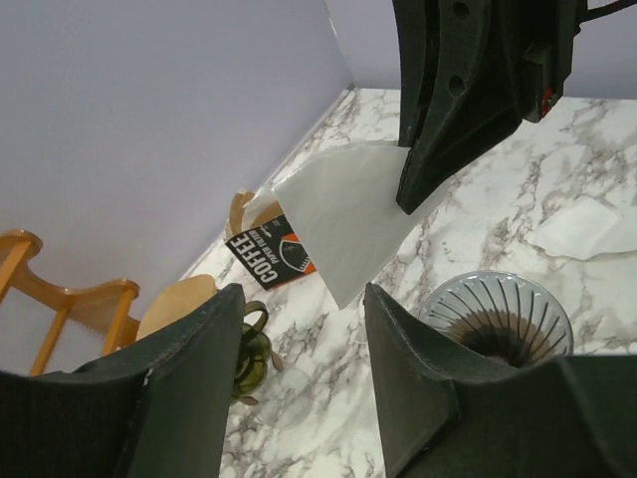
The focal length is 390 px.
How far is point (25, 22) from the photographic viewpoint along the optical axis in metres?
0.501

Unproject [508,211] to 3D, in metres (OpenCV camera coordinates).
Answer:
(0.285, -0.049, 0.593)

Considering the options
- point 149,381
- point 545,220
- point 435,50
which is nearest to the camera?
point 149,381

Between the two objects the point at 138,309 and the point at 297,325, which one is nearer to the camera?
the point at 297,325

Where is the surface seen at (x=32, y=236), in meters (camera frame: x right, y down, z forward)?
(-0.367, -0.009, 0.490)

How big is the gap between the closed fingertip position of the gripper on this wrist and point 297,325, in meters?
0.478

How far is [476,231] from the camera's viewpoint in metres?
0.593

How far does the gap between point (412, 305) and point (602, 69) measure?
540mm

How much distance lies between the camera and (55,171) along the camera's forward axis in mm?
577

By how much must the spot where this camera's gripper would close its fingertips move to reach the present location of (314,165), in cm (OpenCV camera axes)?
(0.3, -5.6, 3.7)

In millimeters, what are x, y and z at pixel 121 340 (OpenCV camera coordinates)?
(-286, 138, 555)

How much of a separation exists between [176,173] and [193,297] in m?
0.405

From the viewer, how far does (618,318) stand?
0.448 m

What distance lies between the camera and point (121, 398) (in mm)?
58

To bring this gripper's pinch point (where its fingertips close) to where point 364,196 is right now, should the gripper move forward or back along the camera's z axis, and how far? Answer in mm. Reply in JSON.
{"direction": "forward", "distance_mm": 62}

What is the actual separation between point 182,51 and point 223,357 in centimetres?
69.7

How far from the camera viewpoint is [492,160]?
66.8cm

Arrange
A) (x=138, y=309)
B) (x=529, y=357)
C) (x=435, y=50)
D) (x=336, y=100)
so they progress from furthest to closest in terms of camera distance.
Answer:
(x=336, y=100)
(x=138, y=309)
(x=529, y=357)
(x=435, y=50)

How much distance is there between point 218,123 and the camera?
76.3 centimetres

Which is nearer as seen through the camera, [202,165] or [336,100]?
[202,165]

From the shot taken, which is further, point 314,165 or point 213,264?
point 213,264

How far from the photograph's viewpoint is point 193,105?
2.342 ft

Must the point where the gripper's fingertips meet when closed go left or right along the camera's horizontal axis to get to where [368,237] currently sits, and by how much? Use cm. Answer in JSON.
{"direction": "right", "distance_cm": 3.4}

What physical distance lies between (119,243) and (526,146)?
2.370 ft

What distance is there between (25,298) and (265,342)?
0.399 metres

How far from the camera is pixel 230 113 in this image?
77.8cm

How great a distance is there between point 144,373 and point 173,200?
72.2cm
